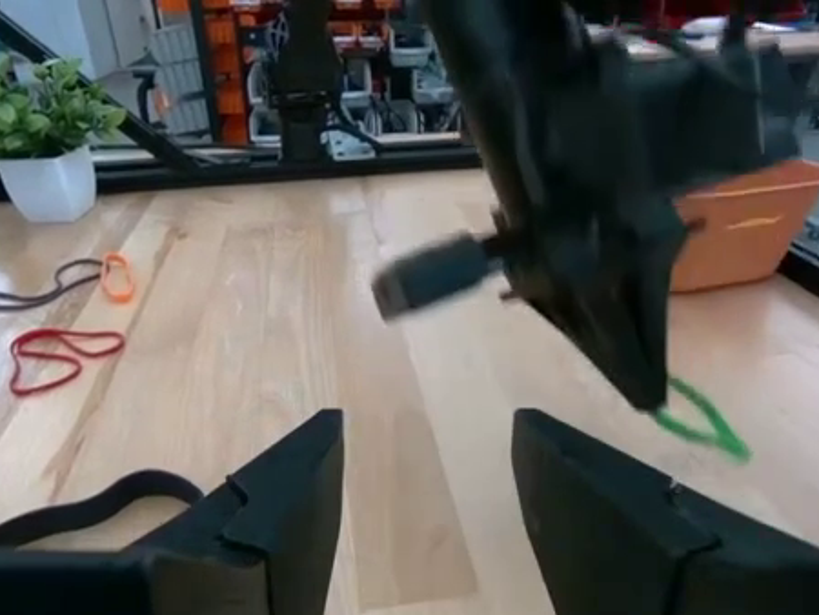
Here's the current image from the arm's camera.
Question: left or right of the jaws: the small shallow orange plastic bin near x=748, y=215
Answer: Right.

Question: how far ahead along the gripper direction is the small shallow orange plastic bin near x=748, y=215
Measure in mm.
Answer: ~296 mm.

